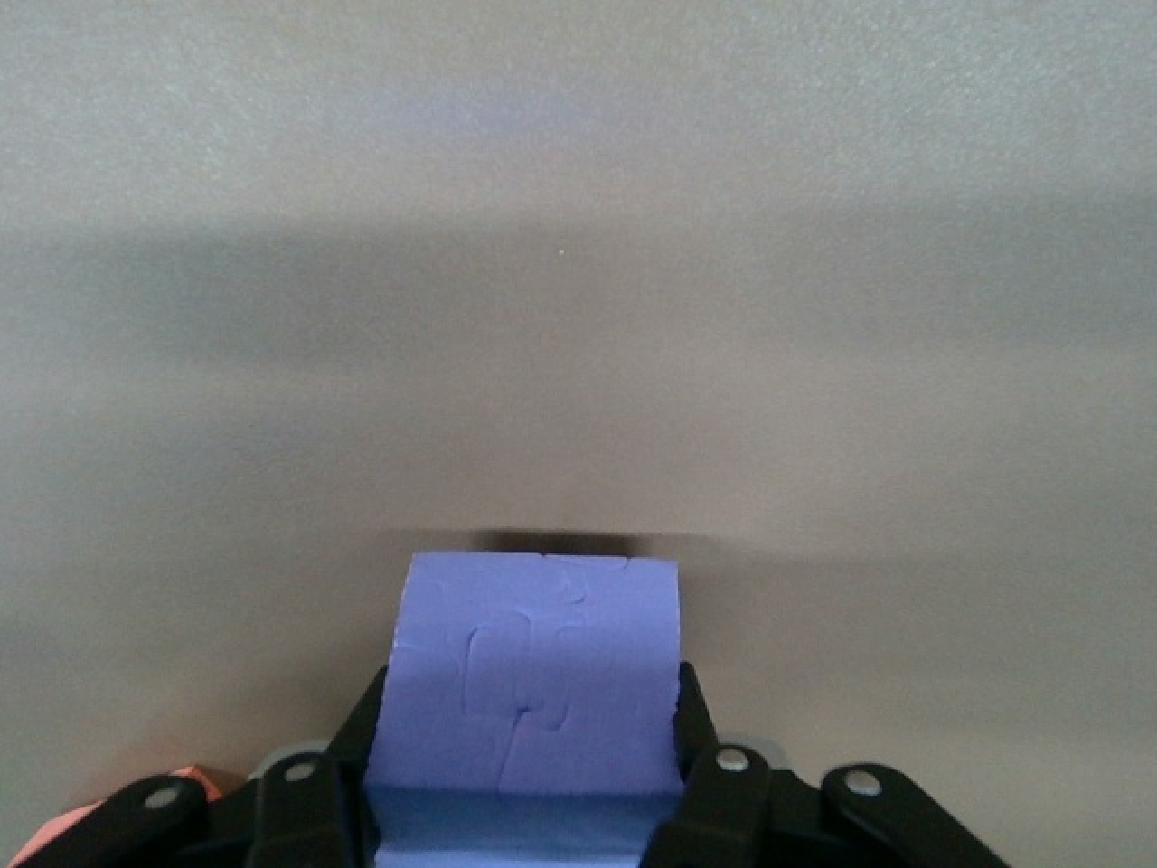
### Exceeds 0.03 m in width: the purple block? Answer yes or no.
yes

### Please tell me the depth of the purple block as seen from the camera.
around 0.134 m

